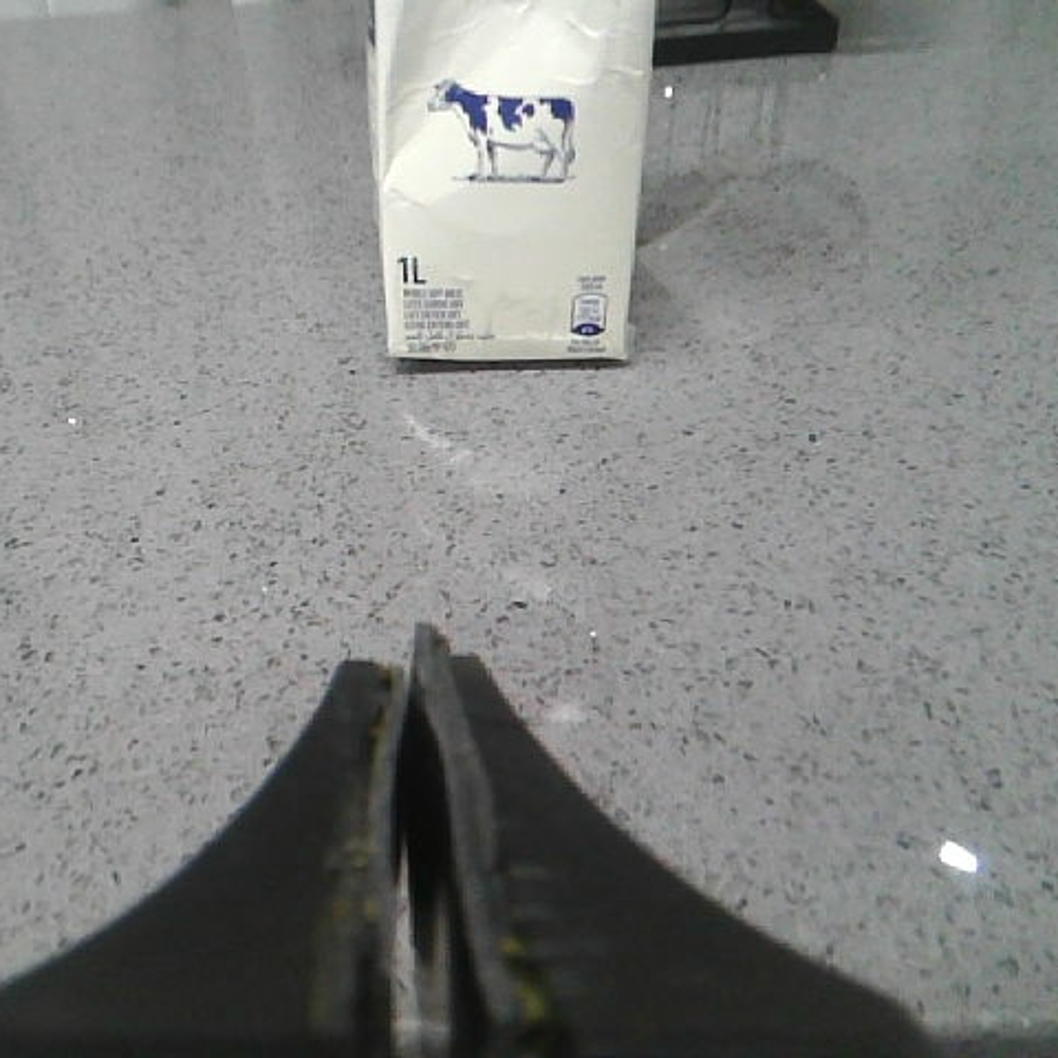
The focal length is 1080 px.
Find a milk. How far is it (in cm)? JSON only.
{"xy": [508, 104], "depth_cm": 28.4}
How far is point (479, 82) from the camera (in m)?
0.282
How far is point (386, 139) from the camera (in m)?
0.294
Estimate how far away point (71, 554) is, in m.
0.285
